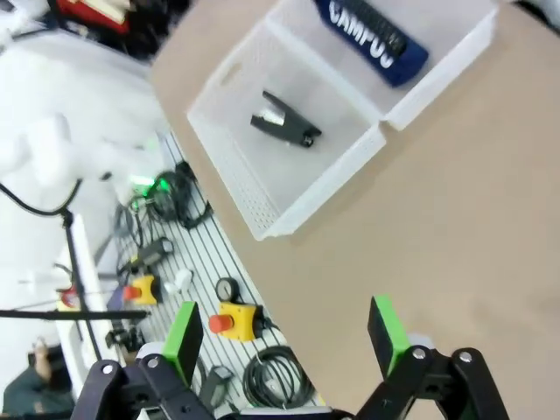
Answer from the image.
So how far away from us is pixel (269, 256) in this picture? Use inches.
19.3 in.
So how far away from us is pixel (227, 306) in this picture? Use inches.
25.1 in.
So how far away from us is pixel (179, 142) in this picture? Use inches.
26.2 in.
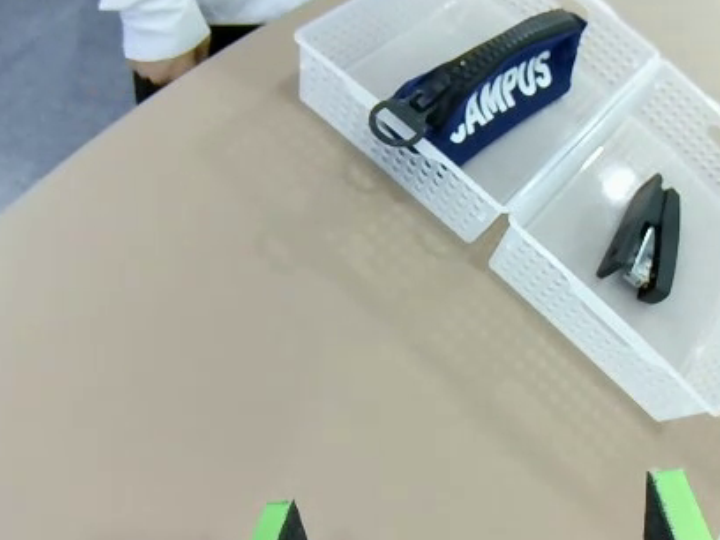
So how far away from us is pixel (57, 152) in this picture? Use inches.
59.1 in.
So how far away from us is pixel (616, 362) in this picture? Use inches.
18.2 in.
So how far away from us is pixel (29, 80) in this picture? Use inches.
62.1 in.
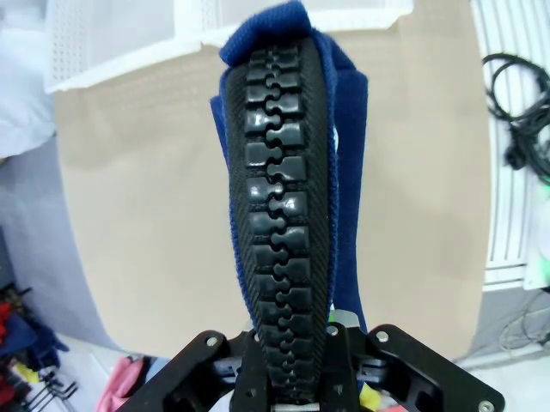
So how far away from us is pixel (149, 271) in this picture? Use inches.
16.5 in.
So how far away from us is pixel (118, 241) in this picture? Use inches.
16.5 in.
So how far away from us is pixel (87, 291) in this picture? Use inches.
68.6 in.
